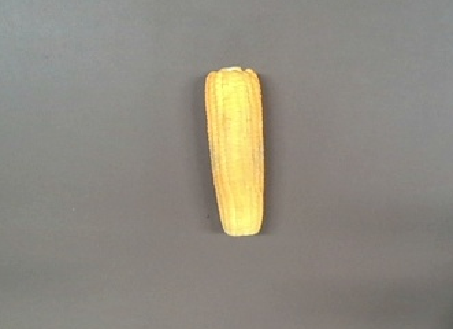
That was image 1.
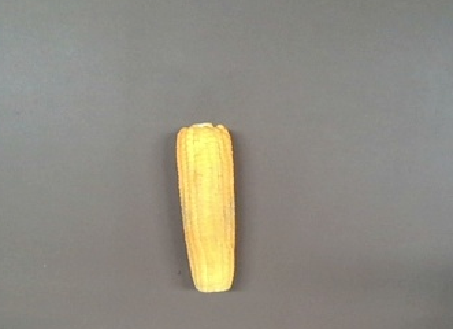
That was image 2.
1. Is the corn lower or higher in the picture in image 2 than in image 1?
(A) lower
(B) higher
(A) lower
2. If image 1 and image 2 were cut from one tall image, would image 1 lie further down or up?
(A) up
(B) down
(B) down
